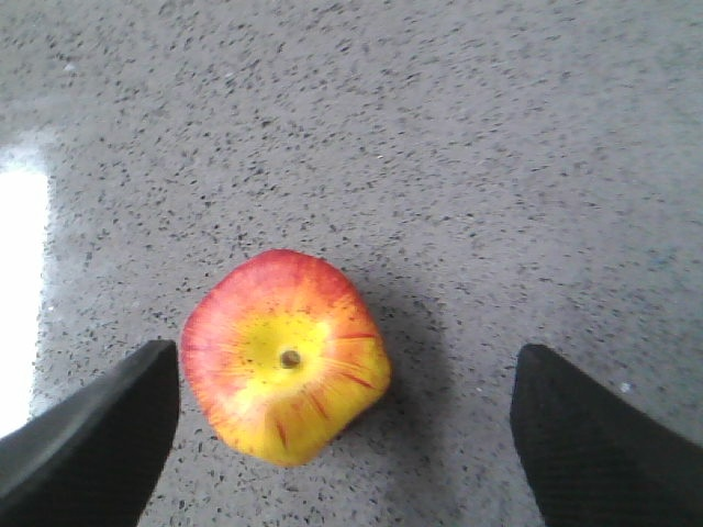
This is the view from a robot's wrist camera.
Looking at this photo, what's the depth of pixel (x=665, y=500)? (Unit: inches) Roughly 2.5 inches.
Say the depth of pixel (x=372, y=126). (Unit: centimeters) I'd say 25.8 centimeters.
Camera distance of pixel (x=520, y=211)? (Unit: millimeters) 255 millimeters from the camera.
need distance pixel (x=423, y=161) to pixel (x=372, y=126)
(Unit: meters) They're about 0.029 meters apart.
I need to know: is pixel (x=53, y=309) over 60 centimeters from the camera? Nope.
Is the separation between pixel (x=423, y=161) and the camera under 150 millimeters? Nope.
